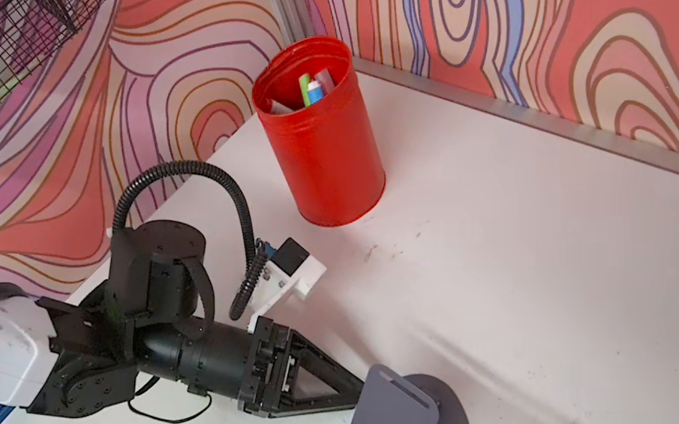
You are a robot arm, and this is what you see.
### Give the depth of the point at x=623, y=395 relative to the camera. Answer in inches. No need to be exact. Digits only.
16

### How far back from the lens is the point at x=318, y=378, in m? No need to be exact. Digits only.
0.45

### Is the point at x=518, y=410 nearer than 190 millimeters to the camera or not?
No

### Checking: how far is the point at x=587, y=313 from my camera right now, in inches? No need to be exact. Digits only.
18

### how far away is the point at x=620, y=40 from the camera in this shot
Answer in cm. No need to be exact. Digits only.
53

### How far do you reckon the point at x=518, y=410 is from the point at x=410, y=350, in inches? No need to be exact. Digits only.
4

